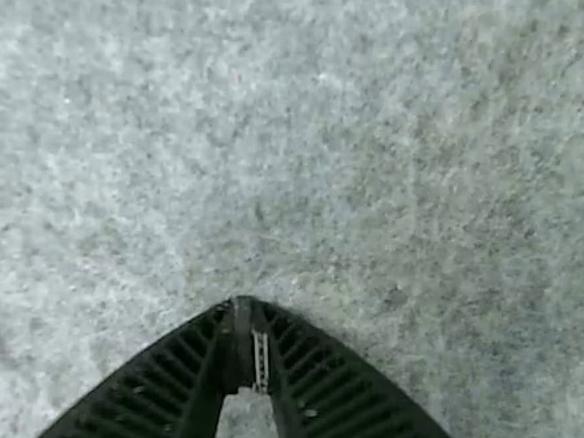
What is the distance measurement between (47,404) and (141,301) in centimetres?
2.8

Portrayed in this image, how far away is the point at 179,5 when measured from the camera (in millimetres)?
97

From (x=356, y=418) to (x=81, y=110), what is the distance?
67mm

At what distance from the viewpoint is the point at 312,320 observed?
11.6cm

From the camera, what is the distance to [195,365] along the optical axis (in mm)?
104

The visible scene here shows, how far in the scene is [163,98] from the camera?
0.332ft

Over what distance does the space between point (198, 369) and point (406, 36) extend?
67mm

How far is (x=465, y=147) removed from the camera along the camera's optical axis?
10.8 centimetres

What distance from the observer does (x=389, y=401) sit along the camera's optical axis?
0.094 meters

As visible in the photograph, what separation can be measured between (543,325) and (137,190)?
0.081 m

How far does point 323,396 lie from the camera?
95mm

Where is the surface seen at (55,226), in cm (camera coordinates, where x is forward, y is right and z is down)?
(10.6, -4.2, 0.1)

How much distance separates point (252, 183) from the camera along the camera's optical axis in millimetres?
106

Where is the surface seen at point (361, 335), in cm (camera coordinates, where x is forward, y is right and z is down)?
(11.7, 1.3, 2.2)

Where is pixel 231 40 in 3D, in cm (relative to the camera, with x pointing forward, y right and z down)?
(10.0, -1.0, -3.0)

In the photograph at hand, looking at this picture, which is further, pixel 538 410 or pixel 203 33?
pixel 538 410

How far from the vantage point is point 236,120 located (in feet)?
0.338

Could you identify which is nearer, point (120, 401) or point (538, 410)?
point (120, 401)

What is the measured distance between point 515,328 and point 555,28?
56mm

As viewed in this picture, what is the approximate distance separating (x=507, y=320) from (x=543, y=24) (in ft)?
0.179
